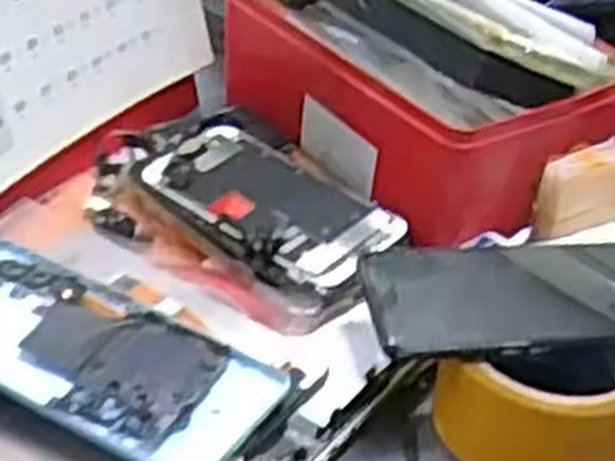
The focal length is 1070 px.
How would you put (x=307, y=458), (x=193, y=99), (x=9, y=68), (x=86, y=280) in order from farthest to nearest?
(x=193, y=99), (x=9, y=68), (x=86, y=280), (x=307, y=458)

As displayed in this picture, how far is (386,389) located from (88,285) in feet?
0.471

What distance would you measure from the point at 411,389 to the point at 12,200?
0.751 feet

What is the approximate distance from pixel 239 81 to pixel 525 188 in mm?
200

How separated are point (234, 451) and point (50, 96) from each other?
9.56 inches

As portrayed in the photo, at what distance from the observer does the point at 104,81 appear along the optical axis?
606mm

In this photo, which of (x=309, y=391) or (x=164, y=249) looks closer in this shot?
(x=309, y=391)

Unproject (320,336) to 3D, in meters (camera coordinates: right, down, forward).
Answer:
(0.006, 0.049, 0.491)

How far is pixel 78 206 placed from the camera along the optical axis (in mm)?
564

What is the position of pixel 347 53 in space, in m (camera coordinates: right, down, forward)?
(0.022, -0.097, 0.598)

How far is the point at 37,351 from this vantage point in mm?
450

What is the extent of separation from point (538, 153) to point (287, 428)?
0.214m

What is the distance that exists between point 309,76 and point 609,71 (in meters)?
0.171

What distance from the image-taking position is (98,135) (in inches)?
23.90

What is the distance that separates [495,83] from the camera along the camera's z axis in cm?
56.7

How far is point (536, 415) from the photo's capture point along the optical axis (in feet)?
1.397

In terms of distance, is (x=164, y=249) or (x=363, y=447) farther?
(x=164, y=249)

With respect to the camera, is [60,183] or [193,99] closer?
[60,183]

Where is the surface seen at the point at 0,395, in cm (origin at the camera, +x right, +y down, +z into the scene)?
(-12.5, 6.8, 43.8)

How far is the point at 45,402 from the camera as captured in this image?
0.420 meters

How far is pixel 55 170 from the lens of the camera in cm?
58.4

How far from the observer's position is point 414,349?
0.438 m

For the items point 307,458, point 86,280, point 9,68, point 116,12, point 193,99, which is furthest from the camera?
point 193,99
